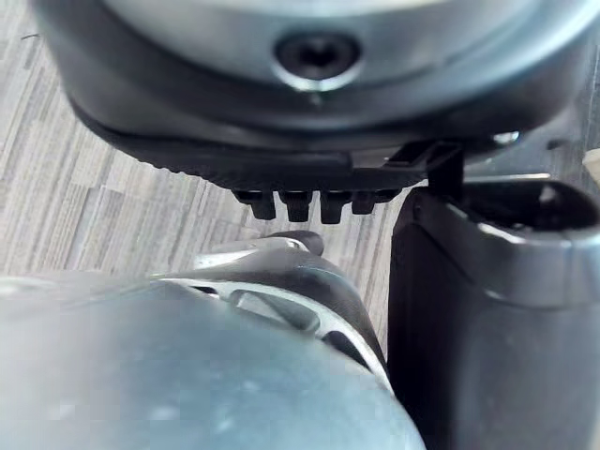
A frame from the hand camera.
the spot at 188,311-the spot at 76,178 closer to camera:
the spot at 188,311
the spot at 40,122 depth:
55.6 centimeters
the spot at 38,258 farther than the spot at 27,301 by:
48.3 centimeters
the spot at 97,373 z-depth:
4.9 centimeters
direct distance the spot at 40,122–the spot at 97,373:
76.8 centimeters
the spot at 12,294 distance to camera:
8.7 centimeters
